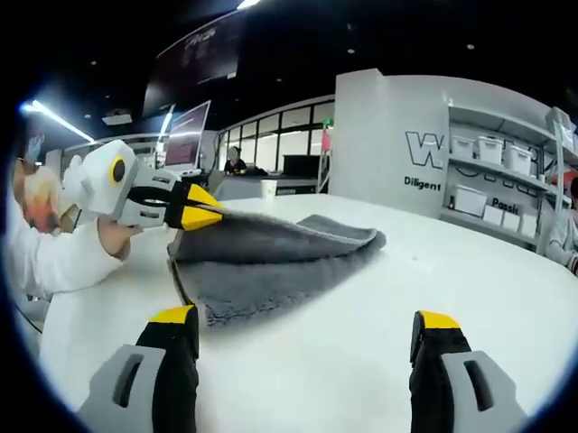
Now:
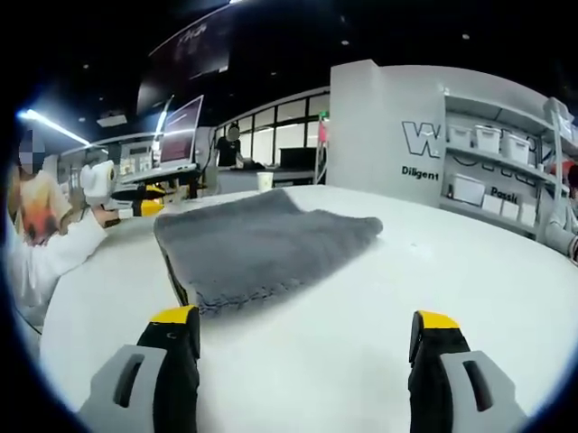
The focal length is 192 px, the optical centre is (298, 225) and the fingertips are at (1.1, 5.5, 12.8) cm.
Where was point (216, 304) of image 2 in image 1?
[224, 316]
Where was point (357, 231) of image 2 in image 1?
[360, 243]
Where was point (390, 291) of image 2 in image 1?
[392, 304]
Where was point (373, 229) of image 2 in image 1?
[376, 242]
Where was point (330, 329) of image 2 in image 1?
[334, 340]
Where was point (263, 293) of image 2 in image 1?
[270, 305]
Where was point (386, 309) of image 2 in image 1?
[387, 321]
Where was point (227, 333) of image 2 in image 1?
[232, 342]
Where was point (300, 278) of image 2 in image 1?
[305, 290]
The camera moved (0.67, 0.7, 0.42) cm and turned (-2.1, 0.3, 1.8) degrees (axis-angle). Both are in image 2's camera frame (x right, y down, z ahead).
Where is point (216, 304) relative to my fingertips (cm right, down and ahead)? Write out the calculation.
Match in image 1: (224, 316)
Lens distortion: too large to triangulate
Estimated depth ≈ 13.2 cm
Right of the camera ≈ -6.5 cm
Down from the camera ≈ 6.3 cm
Offset = (right, down, depth) - fingertips = (-6.5, 6.3, 13.2) - (1.1, 5.5, 12.8) = (-7.6, 0.8, 0.4) cm
Between the fingers? no
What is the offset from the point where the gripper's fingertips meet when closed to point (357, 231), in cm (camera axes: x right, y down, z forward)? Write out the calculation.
Match in image 1: (360, 243)
Lens distortion: small
Corrected for the turn = (360, 243) rotated by (2.1, -0.3, -1.8) degrees = (359, 234)
Shift in y = 234 - 231 = 3 px, too small to triangulate
Estimated depth ≈ 30.9 cm
Right of the camera ≈ 9.7 cm
Down from the camera ≈ 1.0 cm
Offset = (right, down, depth) - fingertips = (9.7, 1.0, 30.9) - (1.1, 5.5, 12.8) = (8.6, -4.5, 18.1) cm
Between the fingers? no
